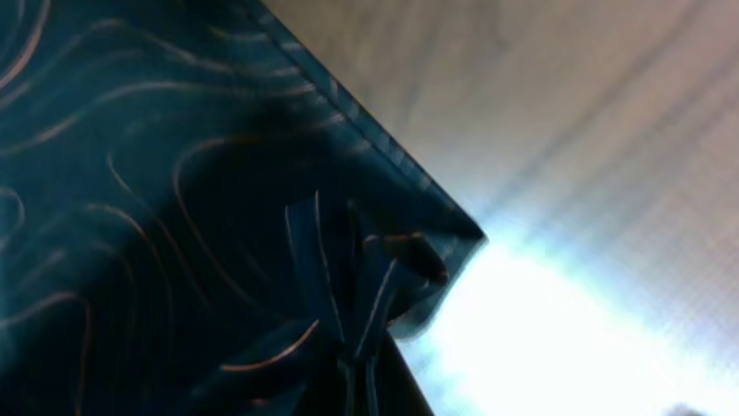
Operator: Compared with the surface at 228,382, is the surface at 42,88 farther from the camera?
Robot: no
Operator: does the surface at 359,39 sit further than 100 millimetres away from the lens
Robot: yes
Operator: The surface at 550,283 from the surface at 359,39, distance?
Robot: Roughly 138 millimetres.
